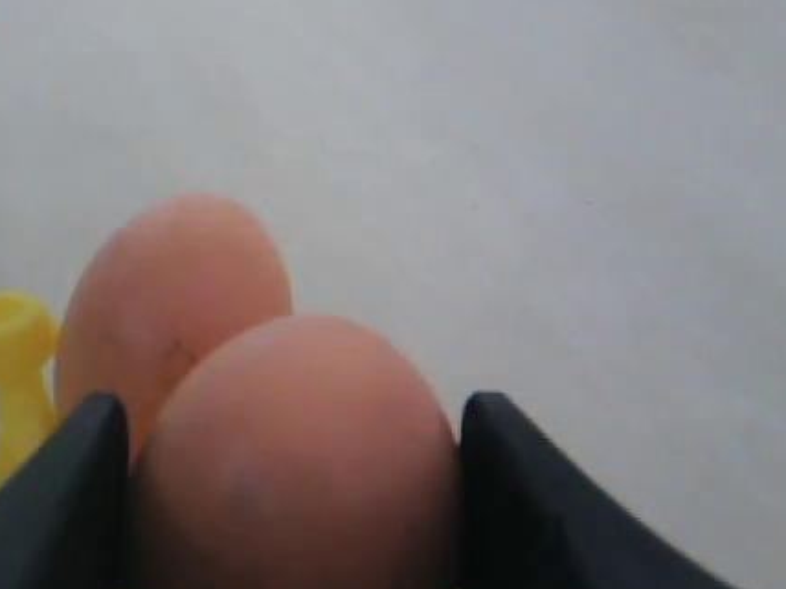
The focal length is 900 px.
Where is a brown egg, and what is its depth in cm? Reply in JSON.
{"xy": [292, 531], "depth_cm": 9.5}
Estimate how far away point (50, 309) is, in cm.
23.5
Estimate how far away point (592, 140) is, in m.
0.318
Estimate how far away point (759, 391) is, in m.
0.222
